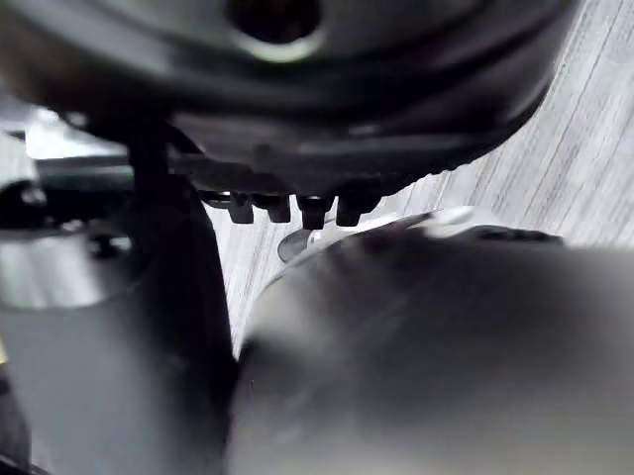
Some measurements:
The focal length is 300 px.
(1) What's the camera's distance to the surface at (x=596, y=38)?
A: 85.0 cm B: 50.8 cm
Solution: B
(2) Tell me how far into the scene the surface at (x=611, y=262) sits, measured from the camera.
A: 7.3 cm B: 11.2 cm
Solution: A
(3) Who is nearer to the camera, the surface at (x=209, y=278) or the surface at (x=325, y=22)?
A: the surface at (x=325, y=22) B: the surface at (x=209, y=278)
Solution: A
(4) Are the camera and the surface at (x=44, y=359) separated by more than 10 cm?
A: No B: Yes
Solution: A
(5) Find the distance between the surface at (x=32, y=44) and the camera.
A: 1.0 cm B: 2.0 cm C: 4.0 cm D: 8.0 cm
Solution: C
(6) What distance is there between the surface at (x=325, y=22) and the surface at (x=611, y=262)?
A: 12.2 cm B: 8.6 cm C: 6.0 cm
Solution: B
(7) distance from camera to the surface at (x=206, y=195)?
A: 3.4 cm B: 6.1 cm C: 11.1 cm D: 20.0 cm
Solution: C
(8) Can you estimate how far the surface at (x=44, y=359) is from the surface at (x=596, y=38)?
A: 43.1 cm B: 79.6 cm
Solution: B
